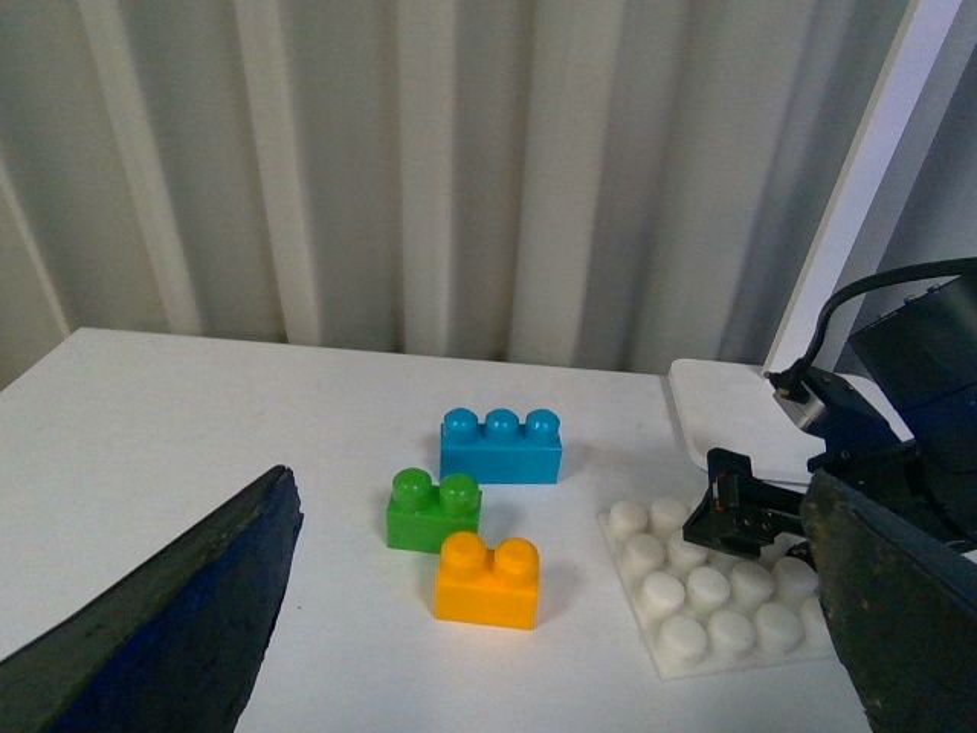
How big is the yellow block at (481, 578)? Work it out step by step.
Physical span ≈ 6.1 cm
Edges: (438, 573), (538, 586)
Span in the image = √((538 - 438)² + (586 - 573)²) = 101 px
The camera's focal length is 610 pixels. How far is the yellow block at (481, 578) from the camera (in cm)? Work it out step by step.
Depth = focal length · physical span / span in the image = 610 · 6.1 / 101 = 36.8 cm
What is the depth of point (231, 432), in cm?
54.0
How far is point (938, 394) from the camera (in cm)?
25.4
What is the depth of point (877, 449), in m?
0.308
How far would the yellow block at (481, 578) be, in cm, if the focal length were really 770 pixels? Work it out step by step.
Depth = focal length · physical span / span in the image = 770 · 6.1 / 101 = 46.5 cm
